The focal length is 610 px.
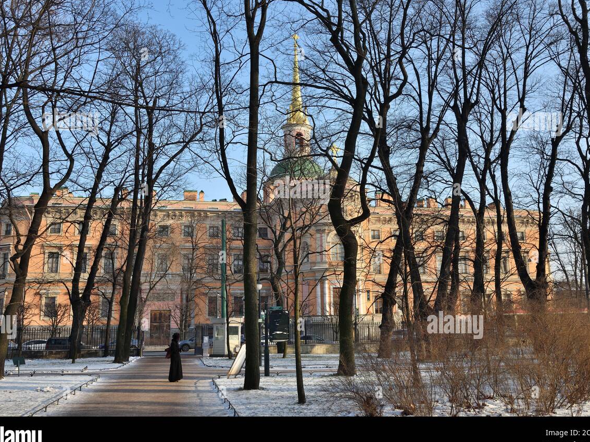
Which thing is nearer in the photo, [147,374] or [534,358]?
[534,358]

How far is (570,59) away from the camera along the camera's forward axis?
2687 cm

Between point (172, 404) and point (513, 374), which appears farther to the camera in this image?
point (172, 404)

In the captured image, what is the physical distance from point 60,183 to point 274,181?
7372 millimetres

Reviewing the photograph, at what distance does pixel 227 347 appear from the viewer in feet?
116

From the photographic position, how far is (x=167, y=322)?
6229 cm

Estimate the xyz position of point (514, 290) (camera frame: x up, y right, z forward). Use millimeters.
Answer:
(-6155, 19316, 53274)

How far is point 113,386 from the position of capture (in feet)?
58.3

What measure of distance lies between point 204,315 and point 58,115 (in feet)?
166

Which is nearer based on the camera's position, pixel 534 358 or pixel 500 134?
pixel 534 358

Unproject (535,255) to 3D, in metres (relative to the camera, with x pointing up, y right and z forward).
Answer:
(-3.78, 26.64, 67.20)

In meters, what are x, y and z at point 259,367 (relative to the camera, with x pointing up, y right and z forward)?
(-3.89, -0.95, 16.20)

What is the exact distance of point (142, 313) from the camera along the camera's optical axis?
56.7 meters

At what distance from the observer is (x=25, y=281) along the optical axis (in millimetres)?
20136

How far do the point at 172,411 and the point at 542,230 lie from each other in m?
20.1

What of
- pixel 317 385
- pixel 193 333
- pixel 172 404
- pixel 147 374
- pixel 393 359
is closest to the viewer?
pixel 393 359

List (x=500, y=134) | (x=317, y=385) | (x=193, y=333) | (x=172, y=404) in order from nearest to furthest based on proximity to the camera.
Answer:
(x=172, y=404)
(x=317, y=385)
(x=500, y=134)
(x=193, y=333)

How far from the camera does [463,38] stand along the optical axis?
23929mm

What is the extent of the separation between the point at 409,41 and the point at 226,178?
968 cm

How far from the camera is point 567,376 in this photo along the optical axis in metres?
11.2

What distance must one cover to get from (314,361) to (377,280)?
40.3 metres

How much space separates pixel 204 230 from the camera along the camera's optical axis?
66.0 m

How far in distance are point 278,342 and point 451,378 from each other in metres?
27.5
